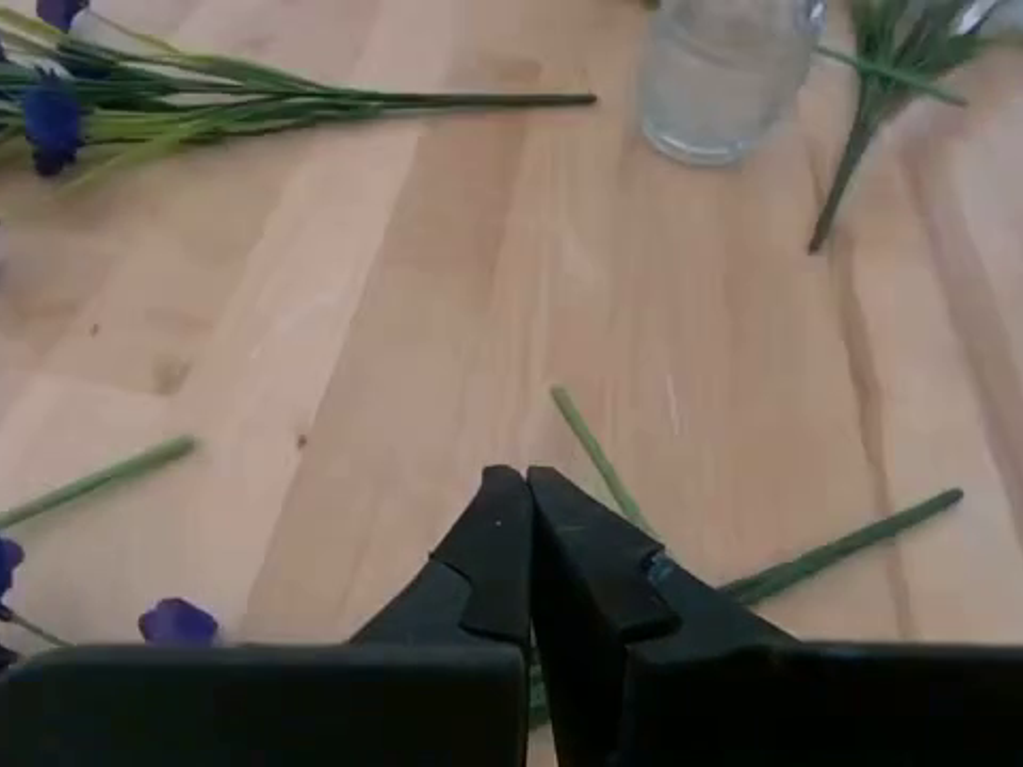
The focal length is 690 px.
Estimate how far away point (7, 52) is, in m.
0.295
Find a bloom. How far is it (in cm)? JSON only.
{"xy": [52, 109], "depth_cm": 26.3}
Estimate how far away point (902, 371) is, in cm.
26.2
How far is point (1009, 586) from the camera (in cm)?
21.2
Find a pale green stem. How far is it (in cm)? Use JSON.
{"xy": [175, 448], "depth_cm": 21.3}
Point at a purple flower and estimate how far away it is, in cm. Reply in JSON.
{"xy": [180, 625], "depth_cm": 17.4}
